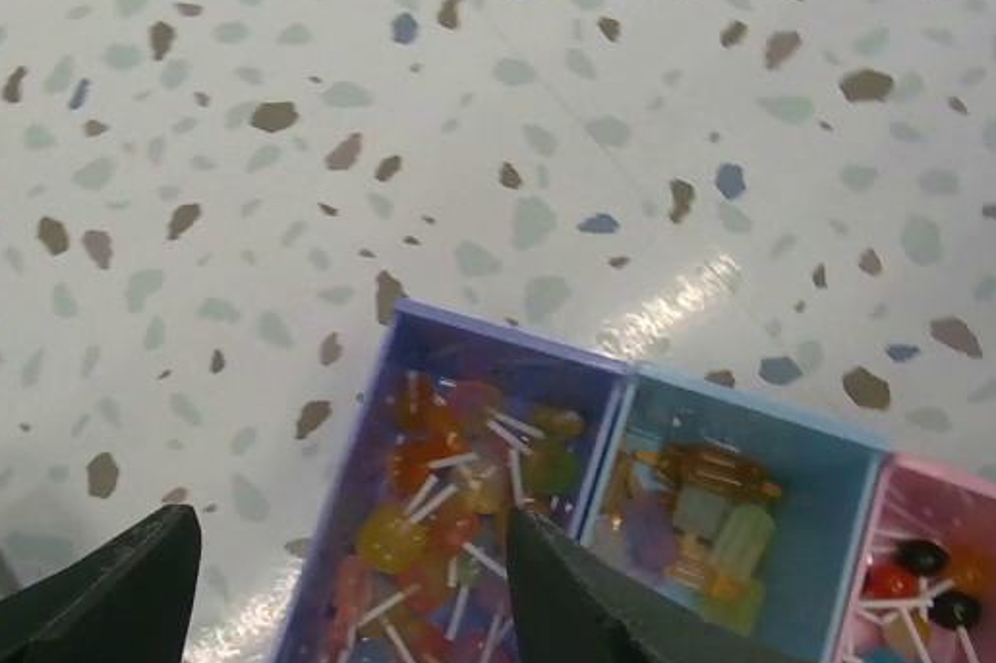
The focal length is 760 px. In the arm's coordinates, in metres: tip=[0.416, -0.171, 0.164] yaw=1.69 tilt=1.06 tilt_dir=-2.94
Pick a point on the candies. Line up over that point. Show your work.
Candies: pixel (409, 592)
Going straight down, the gripper lands at: (413, 539)
Gap right in the picture ≈ -0.002 m
Gap up in the picture ≈ -0.019 m
Picture right, in the arm's axes = (cos(yaw), sin(yaw)) = (cos(1.69), sin(1.69)) = (-0.119, 0.993)
Picture up, in the arm's axes = (-sin(yaw), cos(yaw)) = (-0.993, -0.119)
Move = gap right × picture right + gap up × picture up = -0.002 × (-0.119, 0.993) + (-0.019) × (-0.993, -0.119) = (0.019, 0.000) m
New position = tip + move = (0.416, -0.171) + (0.019, 0.000) = (0.435, -0.171) m
Length of the move = √(0.019² + 0.000²) = 0.019 m
Lined up before moving (within 0.02 m)? 0.019 < 0.02, so yes
